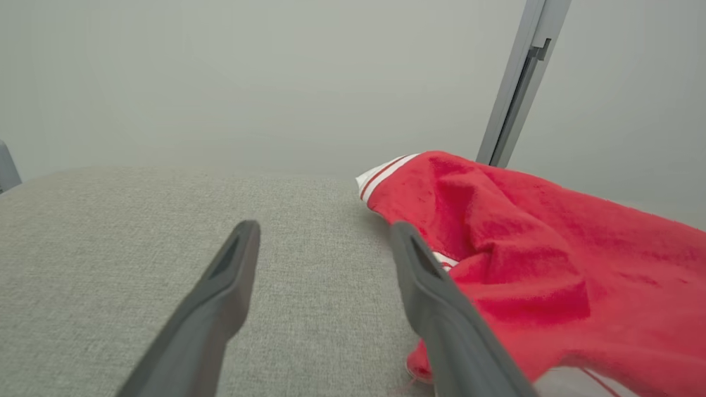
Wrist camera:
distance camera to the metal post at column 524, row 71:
62.3 cm
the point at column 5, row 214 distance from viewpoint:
27.4 cm
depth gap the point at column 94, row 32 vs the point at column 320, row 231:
28.6 cm
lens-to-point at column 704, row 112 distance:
63.5 cm
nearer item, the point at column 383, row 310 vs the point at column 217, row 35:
the point at column 383, row 310
